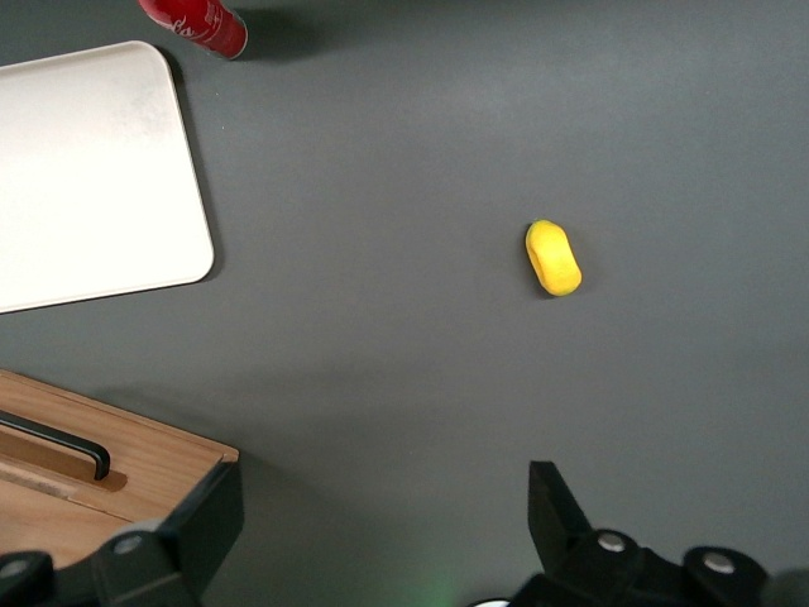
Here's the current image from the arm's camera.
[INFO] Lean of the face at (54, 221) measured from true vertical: 90°
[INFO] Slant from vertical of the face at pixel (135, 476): 15°
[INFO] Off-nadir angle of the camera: 12°
